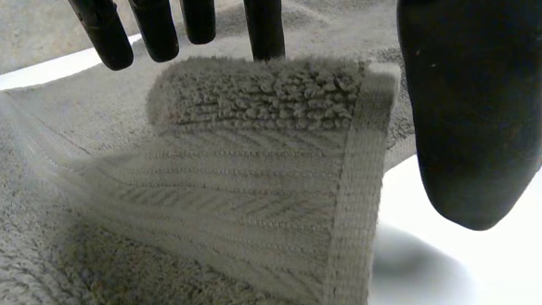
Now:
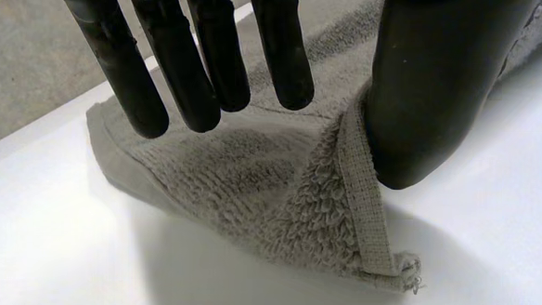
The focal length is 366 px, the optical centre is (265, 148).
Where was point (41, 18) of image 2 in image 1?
out of view
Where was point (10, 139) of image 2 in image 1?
out of view
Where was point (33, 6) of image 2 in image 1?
out of view
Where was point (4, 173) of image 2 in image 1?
out of view
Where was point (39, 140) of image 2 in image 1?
out of view
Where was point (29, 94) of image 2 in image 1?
out of view
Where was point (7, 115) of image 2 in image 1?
out of view
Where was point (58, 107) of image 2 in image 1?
out of view
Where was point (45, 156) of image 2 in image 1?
out of view
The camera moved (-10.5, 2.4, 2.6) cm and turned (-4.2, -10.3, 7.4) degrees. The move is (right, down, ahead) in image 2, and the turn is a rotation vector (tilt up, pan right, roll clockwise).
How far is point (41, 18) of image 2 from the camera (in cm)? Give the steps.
Match in image 1: out of view, so can't triangulate
Estimated depth ~ 54.0 cm
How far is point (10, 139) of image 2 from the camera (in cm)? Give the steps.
Match in image 1: out of view, so can't triangulate
Estimated depth ~ 52.6 cm
